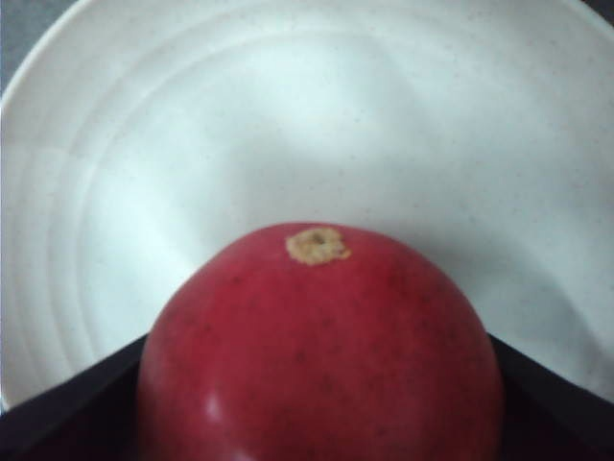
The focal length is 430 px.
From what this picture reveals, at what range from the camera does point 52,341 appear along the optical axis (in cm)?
13.8

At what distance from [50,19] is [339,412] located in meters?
0.131

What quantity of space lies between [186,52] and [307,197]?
49 millimetres

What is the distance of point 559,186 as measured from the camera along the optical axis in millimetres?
111

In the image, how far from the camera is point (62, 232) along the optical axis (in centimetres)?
12.7

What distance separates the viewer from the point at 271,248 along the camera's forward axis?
0.085 metres

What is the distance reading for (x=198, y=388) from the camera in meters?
0.068

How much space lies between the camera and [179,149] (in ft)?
0.414

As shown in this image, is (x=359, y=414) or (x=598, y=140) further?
(x=598, y=140)

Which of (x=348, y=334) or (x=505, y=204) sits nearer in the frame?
(x=348, y=334)

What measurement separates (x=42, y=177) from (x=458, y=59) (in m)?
0.112

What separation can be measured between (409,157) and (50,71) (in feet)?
0.297

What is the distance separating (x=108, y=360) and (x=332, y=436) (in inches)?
2.30

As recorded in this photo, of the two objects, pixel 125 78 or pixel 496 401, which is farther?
pixel 125 78

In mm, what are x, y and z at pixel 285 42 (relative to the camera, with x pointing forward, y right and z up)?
(114, -8, 49)

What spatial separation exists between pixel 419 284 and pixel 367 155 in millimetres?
48

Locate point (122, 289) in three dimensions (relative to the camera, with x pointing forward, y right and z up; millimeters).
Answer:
(136, -60, -19)

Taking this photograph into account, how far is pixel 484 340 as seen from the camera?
3.45 inches

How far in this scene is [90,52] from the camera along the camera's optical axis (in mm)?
103

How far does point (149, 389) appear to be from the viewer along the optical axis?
7.5 centimetres

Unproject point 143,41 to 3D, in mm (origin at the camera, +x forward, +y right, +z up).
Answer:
(105, -41, 45)
